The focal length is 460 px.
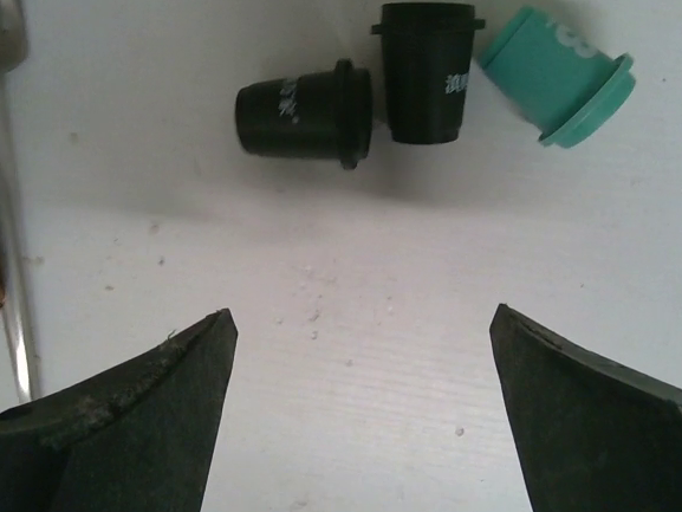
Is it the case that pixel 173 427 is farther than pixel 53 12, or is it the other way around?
pixel 53 12

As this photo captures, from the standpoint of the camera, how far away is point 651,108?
16.8 cm

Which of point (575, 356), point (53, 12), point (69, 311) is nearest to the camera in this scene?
point (575, 356)

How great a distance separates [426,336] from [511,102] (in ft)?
0.319

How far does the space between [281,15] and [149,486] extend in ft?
0.489

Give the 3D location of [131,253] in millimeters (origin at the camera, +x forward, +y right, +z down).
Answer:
(185, -84, -1)

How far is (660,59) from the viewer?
6.44 inches

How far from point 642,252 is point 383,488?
0.498 ft

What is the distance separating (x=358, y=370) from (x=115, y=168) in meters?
0.127

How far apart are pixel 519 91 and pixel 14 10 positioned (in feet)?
0.582

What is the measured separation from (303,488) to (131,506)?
152 millimetres

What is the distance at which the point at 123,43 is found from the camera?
16.4cm

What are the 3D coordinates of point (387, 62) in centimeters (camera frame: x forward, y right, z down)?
(14.7, 1.5, -6.2)

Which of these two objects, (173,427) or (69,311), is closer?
(173,427)

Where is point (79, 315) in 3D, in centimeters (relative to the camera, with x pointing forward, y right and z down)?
(19.3, -11.0, 2.5)

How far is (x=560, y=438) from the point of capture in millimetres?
91

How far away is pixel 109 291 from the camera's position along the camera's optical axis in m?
0.189

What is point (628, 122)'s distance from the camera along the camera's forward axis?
0.170 m

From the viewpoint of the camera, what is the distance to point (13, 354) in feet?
0.639

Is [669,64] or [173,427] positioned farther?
[669,64]

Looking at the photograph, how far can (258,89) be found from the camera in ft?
0.480

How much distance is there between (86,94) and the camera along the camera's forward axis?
0.169 meters

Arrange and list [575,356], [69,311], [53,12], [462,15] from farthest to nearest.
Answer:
1. [69,311]
2. [53,12]
3. [462,15]
4. [575,356]
